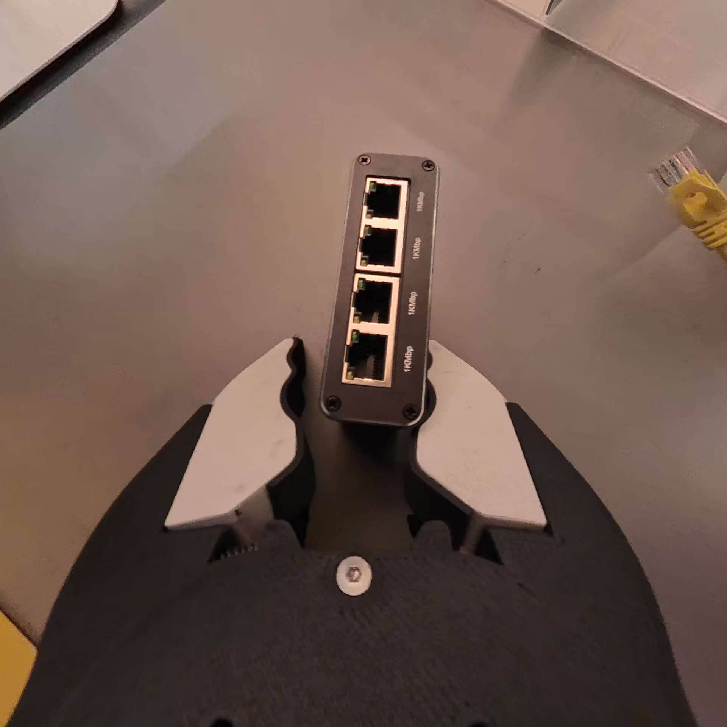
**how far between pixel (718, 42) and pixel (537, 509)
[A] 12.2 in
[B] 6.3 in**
[A]

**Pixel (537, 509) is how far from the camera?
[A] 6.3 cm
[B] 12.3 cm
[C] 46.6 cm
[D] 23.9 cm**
[A]

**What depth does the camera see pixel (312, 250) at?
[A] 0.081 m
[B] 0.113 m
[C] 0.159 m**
[C]

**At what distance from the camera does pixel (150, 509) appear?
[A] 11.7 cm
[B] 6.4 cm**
[B]

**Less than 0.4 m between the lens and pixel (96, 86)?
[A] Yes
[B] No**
[A]

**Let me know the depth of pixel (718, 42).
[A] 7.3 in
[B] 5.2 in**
[A]

